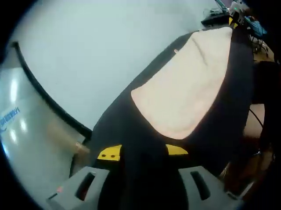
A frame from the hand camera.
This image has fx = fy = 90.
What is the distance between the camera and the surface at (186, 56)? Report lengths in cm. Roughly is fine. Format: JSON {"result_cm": 34}
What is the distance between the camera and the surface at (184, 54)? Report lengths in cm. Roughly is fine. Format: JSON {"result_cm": 36}
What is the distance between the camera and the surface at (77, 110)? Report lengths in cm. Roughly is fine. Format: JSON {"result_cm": 63}
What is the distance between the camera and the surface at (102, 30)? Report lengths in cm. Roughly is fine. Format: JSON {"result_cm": 49}
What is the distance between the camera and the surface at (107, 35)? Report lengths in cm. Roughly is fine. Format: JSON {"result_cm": 52}
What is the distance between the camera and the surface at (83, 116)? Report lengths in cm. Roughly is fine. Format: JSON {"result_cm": 66}
